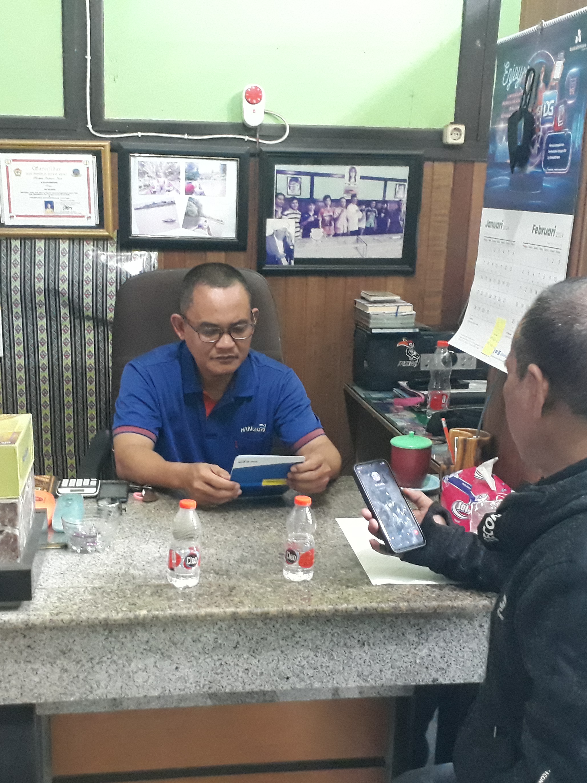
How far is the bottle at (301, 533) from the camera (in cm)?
159.0
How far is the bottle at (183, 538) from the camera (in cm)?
151.4
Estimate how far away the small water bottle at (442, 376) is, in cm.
265.0
